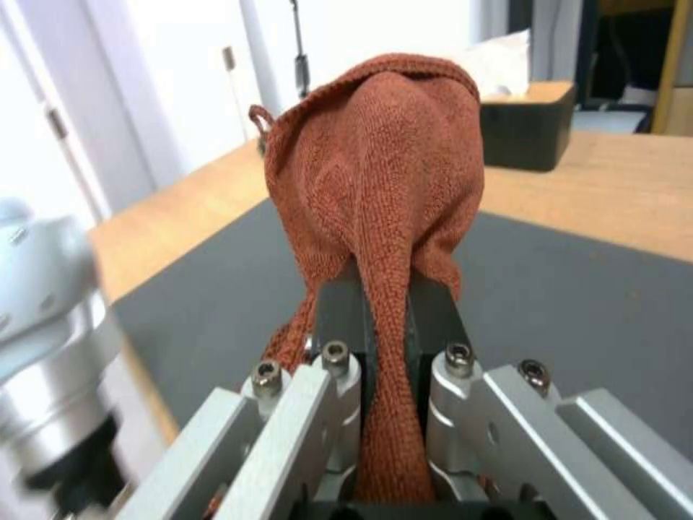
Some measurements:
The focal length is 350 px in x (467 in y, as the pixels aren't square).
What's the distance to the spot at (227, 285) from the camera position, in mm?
The depth of the spot at (227, 285) is 475 mm.

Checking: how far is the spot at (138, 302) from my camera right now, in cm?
The range from the camera to the spot at (138, 302) is 50.5 cm.

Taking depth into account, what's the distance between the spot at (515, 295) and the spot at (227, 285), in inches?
A string stretched from the spot at (515, 295) to the spot at (227, 285) would measure 13.9 in.

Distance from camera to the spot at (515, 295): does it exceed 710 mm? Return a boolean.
false

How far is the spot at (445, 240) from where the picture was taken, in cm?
The spot at (445, 240) has a depth from the camera of 14.5 cm.

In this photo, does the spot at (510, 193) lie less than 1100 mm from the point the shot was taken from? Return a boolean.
true

